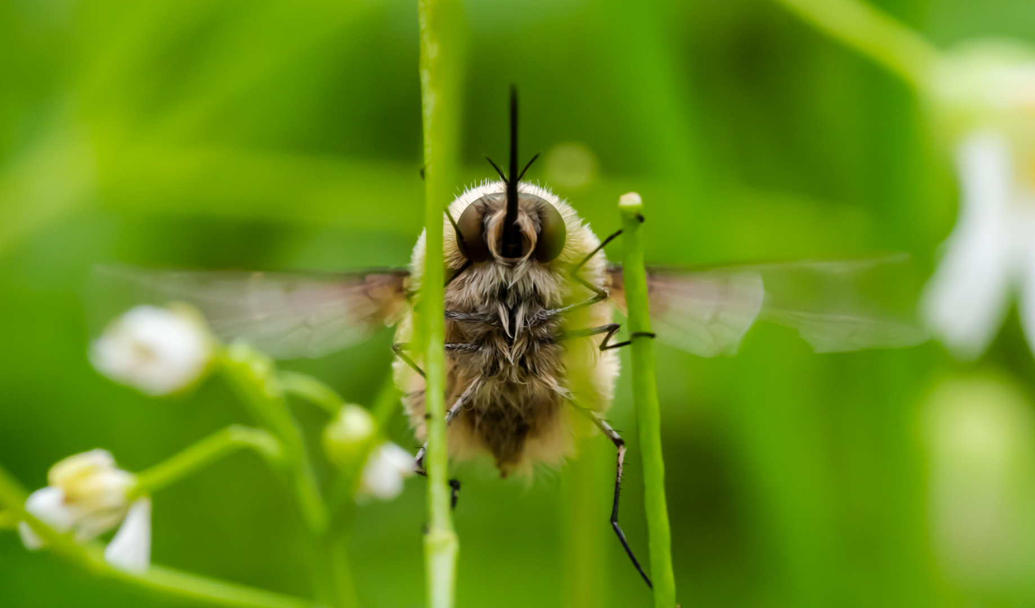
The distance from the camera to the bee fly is 0.047 m.
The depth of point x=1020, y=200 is 0.055 m.
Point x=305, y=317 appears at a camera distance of 0.050 m.
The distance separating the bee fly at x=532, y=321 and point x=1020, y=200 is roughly 0.020 m.
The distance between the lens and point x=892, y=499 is 0.060 m.
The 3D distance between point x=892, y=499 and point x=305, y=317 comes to 0.025 m.
